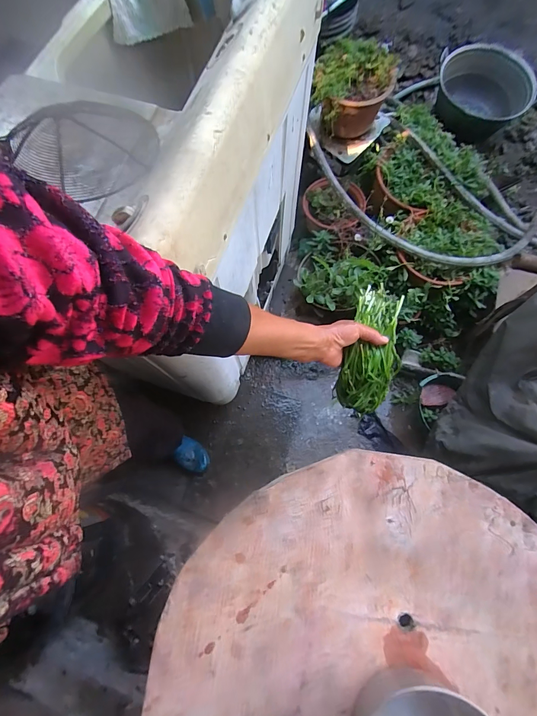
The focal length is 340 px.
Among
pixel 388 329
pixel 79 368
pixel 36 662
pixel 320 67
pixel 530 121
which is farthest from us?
pixel 530 121

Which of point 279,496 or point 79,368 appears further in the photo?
point 279,496

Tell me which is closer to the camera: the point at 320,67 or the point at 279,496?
the point at 279,496

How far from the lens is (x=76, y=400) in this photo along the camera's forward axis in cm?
42.3

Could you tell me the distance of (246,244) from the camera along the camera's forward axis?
67.4 cm

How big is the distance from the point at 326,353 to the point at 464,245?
952 millimetres

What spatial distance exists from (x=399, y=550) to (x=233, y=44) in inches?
29.67

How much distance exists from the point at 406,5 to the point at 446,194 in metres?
1.104

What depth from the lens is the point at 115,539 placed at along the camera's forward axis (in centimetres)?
96.4

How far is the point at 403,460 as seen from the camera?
53.9 centimetres

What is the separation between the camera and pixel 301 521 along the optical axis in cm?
51.6

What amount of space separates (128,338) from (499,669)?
2.127ft

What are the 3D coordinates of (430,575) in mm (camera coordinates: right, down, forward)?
(238, 318, 491)

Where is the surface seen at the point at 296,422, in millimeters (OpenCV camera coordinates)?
(101, 238, 1229)

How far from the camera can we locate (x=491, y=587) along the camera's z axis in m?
0.484

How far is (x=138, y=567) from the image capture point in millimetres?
983

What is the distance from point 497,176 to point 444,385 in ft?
3.435

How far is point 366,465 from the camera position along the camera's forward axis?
1.765ft

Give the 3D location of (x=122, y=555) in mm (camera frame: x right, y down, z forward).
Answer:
(-409, 554, 942)

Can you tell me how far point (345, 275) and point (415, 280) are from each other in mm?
248

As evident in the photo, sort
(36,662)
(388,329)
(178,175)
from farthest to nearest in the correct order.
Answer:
(36,662) → (388,329) → (178,175)

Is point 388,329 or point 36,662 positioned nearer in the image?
point 388,329

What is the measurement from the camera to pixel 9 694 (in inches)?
30.74
